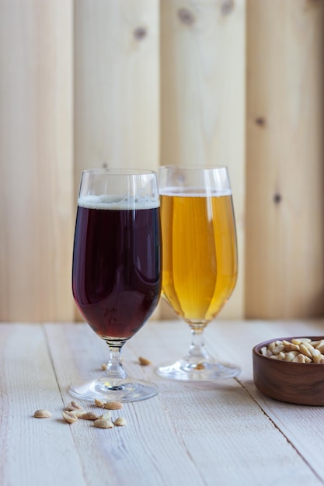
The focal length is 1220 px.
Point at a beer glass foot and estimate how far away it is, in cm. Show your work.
Position in the image: (114, 390)
Opposite edges: (69, 390), (158, 390)
Apparent size = 158 − 69 = 89 px
True size ≈ 7.1 cm
Depth = focal length × true size ÷ apparent size = 1220 × 7.1 ÷ 89 = 97.3 cm
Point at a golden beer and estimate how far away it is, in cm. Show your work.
Position in the image: (198, 253)
Opposite edges: (196, 191), (200, 321)
Apparent size = √((200 − 196)² + (321 − 191)²) = 130 px
True size ≈ 10.8 cm
Depth = focal length × true size ÷ apparent size = 1220 × 10.8 ÷ 130 = 101.4 cm
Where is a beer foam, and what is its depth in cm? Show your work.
Position in the image: (118, 202)
Opposite edges: (78, 202), (159, 203)
Apparent size = √((159 − 78)² + (203 − 202)²) = 81 px
True size ≈ 6.3 cm
Depth = focal length × true size ÷ apparent size = 1220 × 6.3 ÷ 81 = 94.9 cm
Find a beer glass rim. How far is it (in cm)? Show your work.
Position in the image: (119, 171)
Opposite edges: (82, 171), (155, 171)
Apparent size = 155 − 82 = 73 px
True size ≈ 6.3 cm
Depth = focal length × true size ÷ apparent size = 1220 × 6.3 ÷ 73 = 105.3 cm
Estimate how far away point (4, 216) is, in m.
1.23
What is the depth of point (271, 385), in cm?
95.4
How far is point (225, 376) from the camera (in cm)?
102.8
